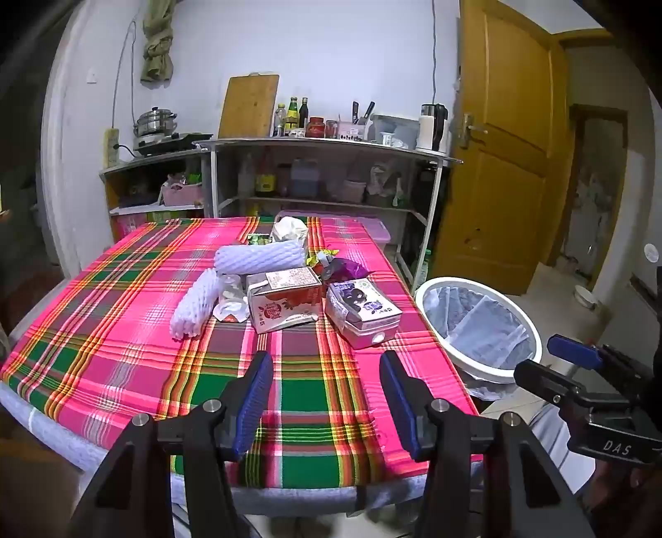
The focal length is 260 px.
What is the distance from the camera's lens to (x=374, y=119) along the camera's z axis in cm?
107.2

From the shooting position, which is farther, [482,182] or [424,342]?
[482,182]

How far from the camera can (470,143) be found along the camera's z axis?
96.2 centimetres

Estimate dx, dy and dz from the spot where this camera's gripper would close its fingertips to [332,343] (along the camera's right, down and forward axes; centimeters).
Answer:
(0.5, 1.9, 12.0)

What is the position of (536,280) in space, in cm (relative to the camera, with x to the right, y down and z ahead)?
(180.7, -7.9, 166.8)

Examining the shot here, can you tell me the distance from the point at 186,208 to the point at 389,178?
3.442 ft

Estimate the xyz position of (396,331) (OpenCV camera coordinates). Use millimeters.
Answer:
(77, 47, 275)

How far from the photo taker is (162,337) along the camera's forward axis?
0.752 ft

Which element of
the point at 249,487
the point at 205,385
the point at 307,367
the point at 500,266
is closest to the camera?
the point at 249,487

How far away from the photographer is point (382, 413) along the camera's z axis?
18.1cm

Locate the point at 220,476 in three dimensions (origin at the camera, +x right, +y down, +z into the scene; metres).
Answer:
(-0.027, 0.047, 0.047)

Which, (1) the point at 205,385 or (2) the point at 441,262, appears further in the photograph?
(2) the point at 441,262

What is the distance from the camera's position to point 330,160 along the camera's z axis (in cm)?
131.9

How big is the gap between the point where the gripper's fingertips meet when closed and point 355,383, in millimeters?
94

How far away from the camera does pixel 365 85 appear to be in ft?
3.61

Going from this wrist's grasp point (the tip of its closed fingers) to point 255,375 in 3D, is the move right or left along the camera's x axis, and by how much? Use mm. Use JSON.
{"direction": "left", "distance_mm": 29}

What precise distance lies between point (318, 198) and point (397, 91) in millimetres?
831

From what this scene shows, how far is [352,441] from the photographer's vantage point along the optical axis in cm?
15.8

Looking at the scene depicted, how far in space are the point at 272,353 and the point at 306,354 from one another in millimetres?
33

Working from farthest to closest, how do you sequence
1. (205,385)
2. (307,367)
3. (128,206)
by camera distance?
(128,206) → (307,367) → (205,385)

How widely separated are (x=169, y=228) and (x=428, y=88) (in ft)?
5.07

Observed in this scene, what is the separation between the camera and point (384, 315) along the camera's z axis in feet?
0.79

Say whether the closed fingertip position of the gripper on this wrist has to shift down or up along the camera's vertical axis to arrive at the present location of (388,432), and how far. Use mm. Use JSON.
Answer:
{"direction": "down", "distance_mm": 72}

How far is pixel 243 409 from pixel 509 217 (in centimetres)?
157.0

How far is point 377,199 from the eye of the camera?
4.278 feet

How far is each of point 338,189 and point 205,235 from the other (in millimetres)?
972

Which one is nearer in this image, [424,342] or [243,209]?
[424,342]
